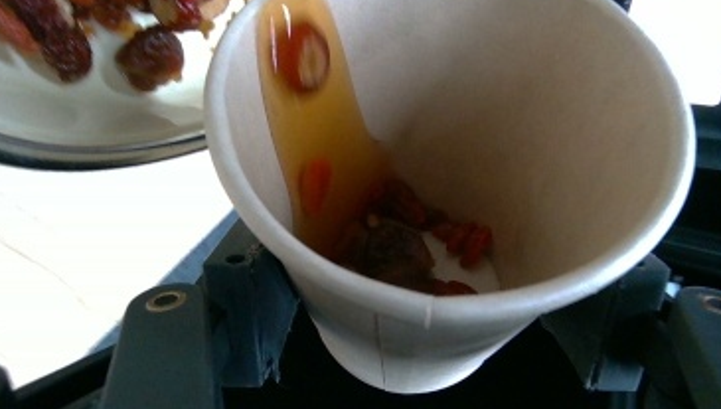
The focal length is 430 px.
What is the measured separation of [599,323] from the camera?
0.07m

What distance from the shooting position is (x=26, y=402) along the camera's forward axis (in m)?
0.06

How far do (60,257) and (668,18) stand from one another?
1.78 metres

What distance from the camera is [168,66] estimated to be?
111 millimetres

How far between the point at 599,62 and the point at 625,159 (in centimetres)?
1.9

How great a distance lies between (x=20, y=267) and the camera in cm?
19.9

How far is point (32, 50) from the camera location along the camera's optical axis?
89 millimetres

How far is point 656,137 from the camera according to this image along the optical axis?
0.06 metres

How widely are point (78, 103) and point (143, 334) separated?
0.207 feet

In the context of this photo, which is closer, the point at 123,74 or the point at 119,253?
the point at 123,74

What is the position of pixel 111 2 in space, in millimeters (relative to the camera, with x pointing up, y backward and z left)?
(44, -96, 55)

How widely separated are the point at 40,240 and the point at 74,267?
0.02 m

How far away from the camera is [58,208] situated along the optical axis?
0.679 feet

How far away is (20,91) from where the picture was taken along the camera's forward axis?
87 millimetres

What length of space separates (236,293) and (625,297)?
0.07m

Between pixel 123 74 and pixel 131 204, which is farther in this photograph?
pixel 131 204

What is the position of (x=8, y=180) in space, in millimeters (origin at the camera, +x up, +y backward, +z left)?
(10, -187, 149)

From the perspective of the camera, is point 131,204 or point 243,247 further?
point 131,204

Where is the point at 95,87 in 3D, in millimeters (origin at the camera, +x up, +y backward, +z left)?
(27, -103, 62)

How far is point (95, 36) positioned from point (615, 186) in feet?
0.37

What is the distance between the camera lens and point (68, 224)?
0.699ft

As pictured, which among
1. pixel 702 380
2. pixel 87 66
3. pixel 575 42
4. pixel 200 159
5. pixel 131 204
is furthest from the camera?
pixel 200 159

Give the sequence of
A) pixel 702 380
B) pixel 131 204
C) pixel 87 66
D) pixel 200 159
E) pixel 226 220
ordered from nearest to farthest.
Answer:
pixel 702 380 < pixel 87 66 < pixel 131 204 < pixel 200 159 < pixel 226 220
